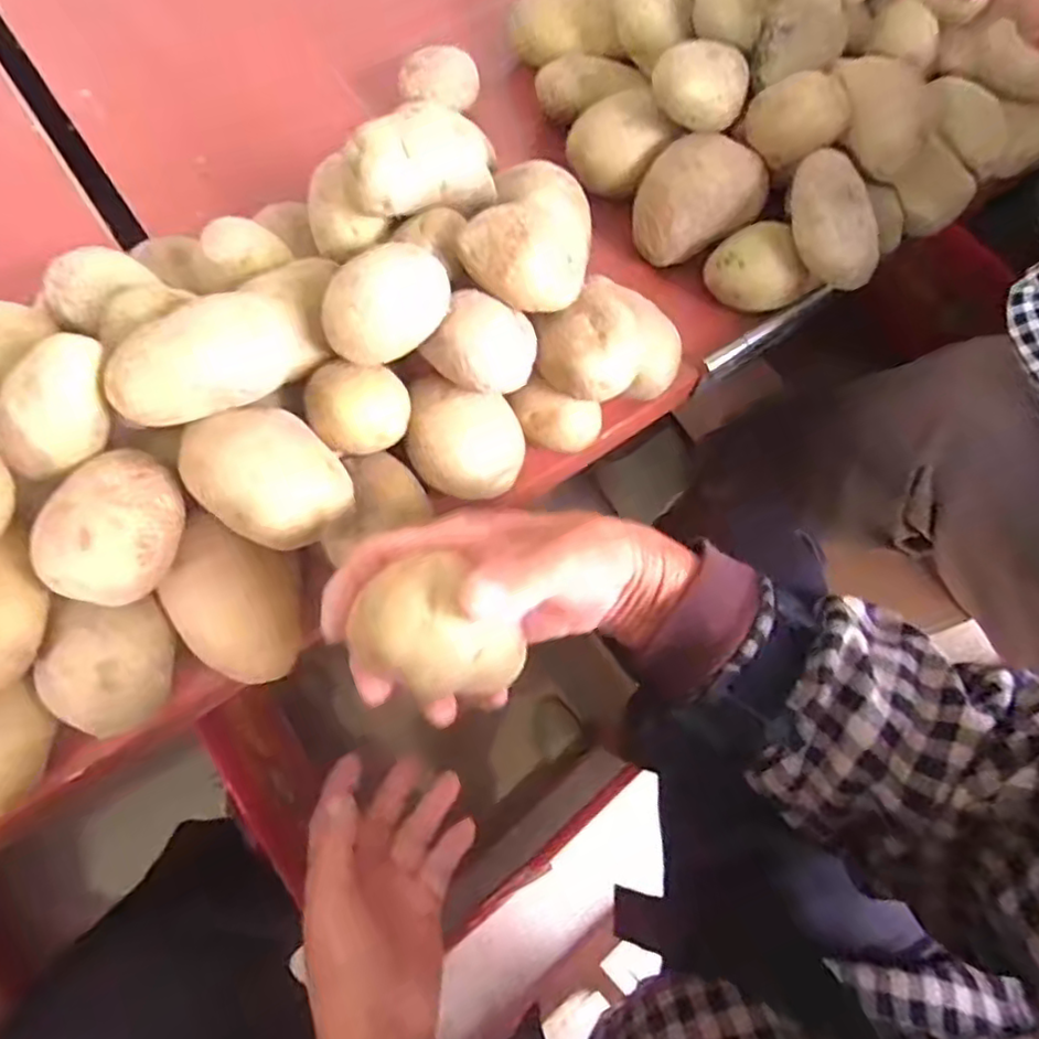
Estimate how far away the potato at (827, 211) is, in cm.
38.8
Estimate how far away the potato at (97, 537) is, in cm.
29.7
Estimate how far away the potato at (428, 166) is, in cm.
34.4
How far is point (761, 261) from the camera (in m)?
0.40
